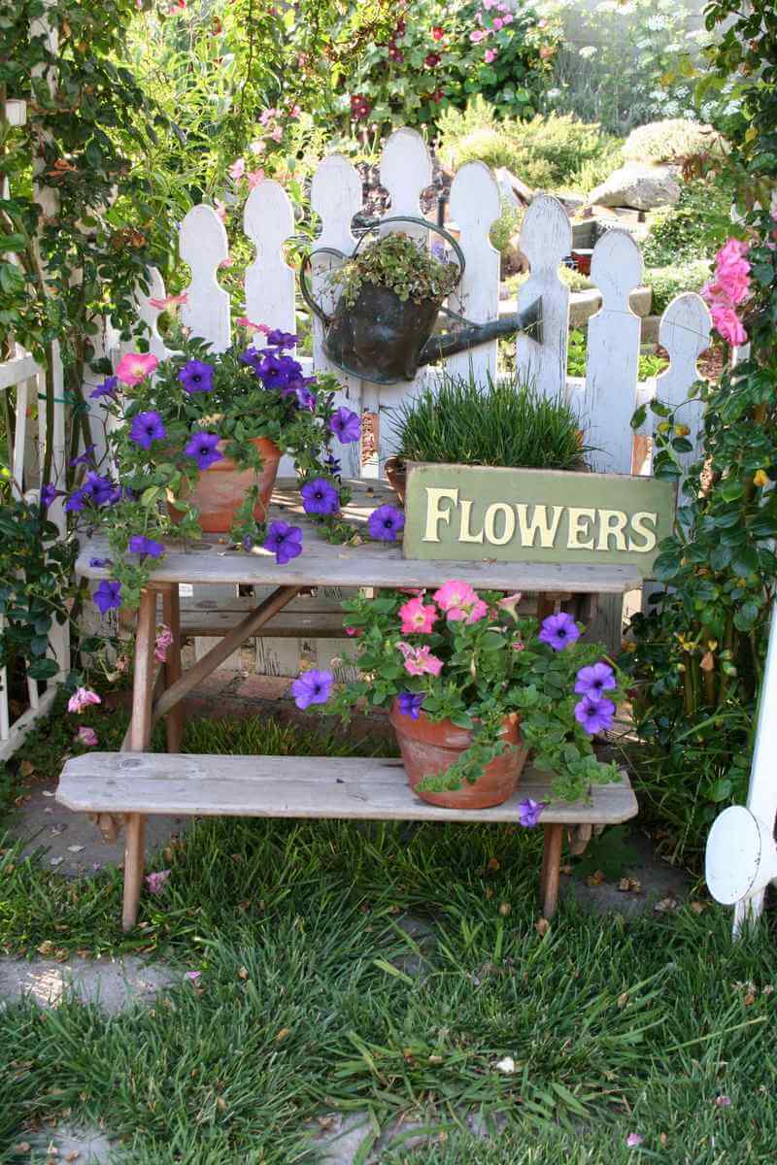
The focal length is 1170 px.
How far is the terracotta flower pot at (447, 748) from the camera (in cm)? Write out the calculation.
Edge pixels: (400, 756), (526, 756)
True size ≈ 25.3 cm
Size in the image = 526 - 400 = 126 px
Depth = focal length * true size / size in the image = 1170 * 25.3 / 126 = 234.9 cm
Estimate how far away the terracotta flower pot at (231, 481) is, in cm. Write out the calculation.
Edge pixels: (169, 511), (280, 459)
True size ≈ 26.6 cm
Size in the image = sqrt((280 - 169)^2 + (511 - 459)^2) = 123 px
Depth = focal length * true size / size in the image = 1170 * 26.6 / 123 = 253.0 cm
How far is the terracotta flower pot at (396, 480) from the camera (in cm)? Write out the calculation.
Edge pixels: (399, 456), (399, 503)
True size ≈ 11.2 cm
Size in the image = 503 - 456 = 47 px
Depth = focal length * true size / size in the image = 1170 * 11.2 / 47 = 278.8 cm
